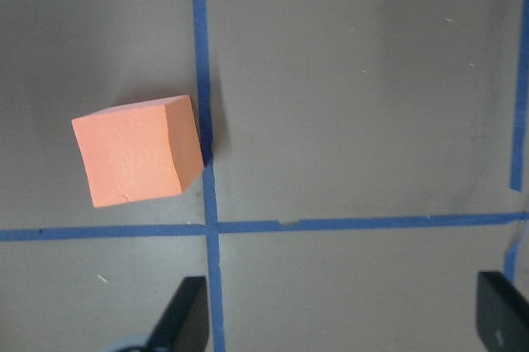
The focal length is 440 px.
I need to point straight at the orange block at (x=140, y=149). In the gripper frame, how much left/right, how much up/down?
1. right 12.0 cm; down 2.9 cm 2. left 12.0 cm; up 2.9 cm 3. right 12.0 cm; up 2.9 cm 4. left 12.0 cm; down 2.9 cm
2.
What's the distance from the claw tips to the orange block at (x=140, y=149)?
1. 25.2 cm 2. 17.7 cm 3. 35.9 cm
2.
